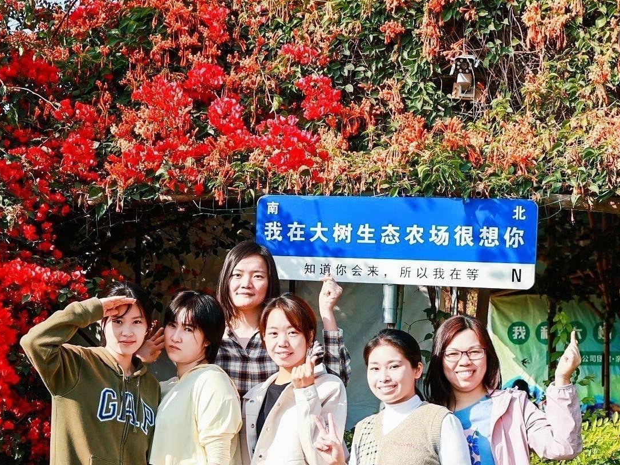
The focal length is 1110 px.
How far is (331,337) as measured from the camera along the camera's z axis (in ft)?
12.5

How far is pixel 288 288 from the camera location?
6.03 metres

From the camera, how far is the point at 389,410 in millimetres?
3361

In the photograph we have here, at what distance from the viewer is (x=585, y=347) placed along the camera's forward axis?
565 inches

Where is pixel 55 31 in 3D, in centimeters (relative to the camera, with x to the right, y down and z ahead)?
(-136, -107, 598)

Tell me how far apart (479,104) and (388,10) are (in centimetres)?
71

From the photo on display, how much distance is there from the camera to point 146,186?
16.6ft

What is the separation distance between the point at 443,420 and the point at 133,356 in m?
1.11

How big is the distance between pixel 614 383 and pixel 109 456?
475 inches

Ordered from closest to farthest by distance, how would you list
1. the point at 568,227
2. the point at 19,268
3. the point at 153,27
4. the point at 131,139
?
1. the point at 19,268
2. the point at 131,139
3. the point at 153,27
4. the point at 568,227

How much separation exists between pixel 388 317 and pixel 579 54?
1.86 metres

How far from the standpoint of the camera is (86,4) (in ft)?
20.4

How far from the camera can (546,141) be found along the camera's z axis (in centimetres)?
491

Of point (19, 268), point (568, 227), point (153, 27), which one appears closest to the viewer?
point (19, 268)

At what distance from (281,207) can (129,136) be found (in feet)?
2.99

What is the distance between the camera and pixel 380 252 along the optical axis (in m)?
4.85

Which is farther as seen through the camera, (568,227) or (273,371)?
(568,227)

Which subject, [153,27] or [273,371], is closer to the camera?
[273,371]

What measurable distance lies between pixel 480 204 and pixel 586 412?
3.33 meters

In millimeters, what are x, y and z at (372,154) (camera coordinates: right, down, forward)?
(281, -348, 5120)

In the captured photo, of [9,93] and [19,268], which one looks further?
[9,93]

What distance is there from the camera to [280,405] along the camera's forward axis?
11.4 ft

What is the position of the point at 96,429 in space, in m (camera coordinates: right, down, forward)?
(-0.70, 0.64, 3.55)
